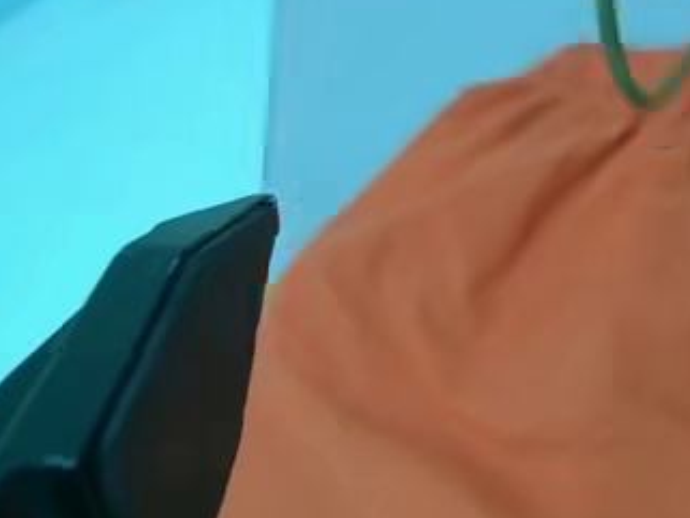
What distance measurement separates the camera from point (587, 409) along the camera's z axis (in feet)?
0.886

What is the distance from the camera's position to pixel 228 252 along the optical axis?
92 mm

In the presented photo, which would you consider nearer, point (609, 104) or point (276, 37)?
point (609, 104)

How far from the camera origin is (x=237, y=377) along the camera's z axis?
3.76 inches

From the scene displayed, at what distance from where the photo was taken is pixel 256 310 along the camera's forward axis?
4.09 inches

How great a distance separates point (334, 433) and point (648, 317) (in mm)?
123

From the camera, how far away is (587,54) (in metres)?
0.345

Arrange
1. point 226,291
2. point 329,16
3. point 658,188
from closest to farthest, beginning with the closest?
point 226,291, point 658,188, point 329,16

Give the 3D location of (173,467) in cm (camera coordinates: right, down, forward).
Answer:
(-1.4, 1.8, 7.7)

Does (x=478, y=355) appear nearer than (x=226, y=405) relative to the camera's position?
No

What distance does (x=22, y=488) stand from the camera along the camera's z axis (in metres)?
0.066

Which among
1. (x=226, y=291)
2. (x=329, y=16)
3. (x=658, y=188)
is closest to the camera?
(x=226, y=291)

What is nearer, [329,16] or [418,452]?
[418,452]

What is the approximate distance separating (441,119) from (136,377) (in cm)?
29.9

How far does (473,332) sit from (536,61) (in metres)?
0.155

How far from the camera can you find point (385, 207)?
1.123ft

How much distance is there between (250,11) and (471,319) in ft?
1.182

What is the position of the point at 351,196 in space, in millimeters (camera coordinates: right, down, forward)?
(4, -32, 429)

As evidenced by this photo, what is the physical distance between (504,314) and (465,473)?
56 mm

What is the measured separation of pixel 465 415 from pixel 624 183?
0.321 ft

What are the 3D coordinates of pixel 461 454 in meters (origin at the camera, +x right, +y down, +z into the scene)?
(0.039, 0.065, 0.289)

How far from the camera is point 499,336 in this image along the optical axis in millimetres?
298

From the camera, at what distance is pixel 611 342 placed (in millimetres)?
271
